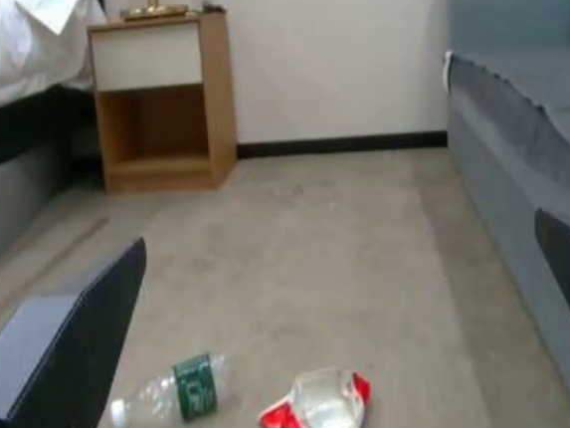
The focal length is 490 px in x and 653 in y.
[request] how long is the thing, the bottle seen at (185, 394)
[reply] approximately 0.187m
